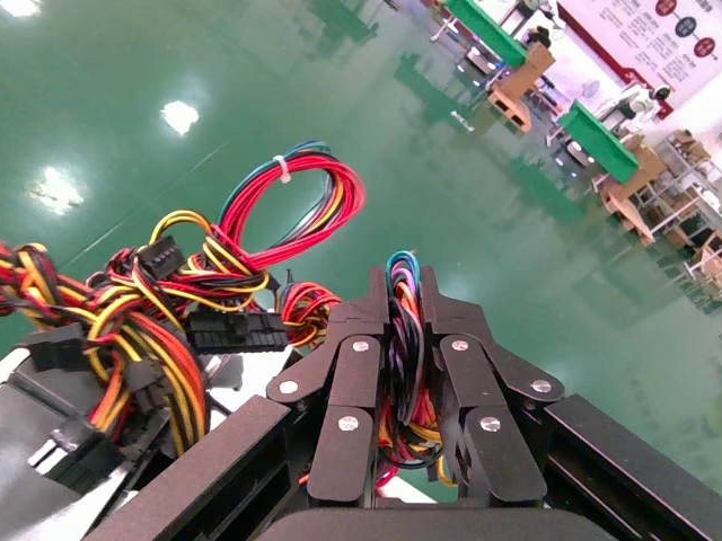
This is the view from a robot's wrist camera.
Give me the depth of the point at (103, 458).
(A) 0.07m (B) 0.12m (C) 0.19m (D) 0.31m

(C)

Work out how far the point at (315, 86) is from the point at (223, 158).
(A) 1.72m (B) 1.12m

(B)

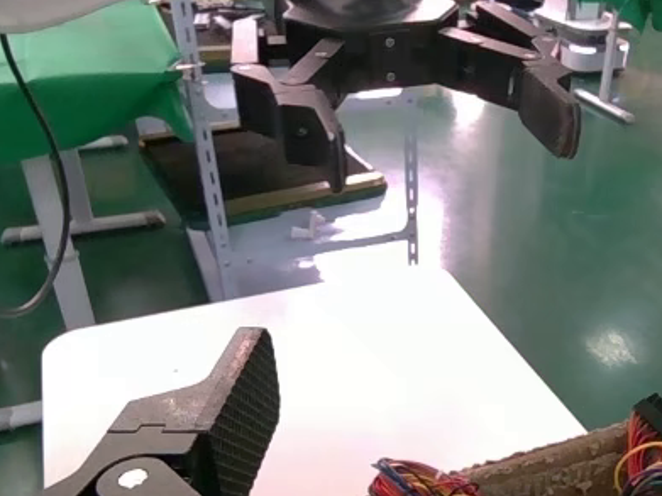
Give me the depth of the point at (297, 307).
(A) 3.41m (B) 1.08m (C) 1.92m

(B)

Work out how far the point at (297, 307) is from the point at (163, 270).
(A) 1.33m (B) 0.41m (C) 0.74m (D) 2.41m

(A)

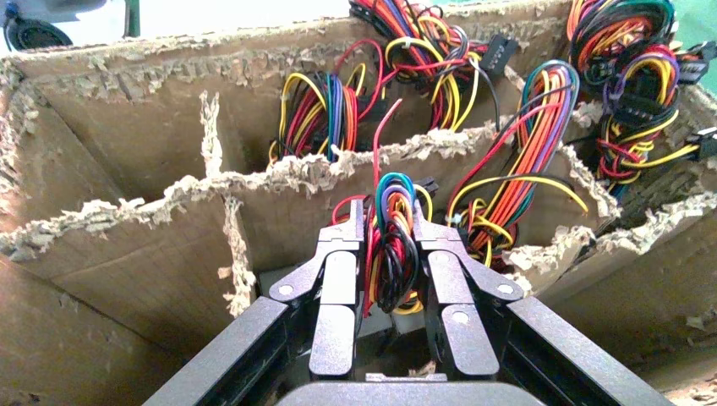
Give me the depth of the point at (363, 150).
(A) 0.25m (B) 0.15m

(A)

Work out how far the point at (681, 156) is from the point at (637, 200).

0.06m

